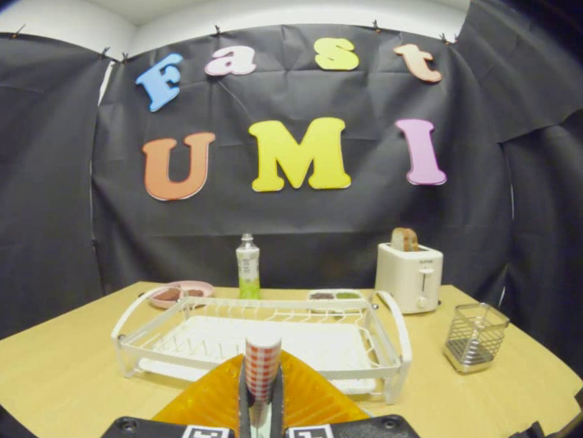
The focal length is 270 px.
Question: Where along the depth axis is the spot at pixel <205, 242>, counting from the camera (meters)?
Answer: 0.883 m

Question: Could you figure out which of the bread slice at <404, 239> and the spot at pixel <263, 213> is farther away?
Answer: the spot at pixel <263, 213>

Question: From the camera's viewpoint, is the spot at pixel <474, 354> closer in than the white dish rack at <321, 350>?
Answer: yes

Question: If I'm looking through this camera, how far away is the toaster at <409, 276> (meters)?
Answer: 0.553 m

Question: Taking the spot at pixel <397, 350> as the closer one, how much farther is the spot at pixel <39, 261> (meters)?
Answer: 0.203 m

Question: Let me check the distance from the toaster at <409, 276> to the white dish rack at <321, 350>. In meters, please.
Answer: 0.295 m

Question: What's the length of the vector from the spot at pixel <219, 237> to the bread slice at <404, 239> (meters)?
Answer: 0.595 m

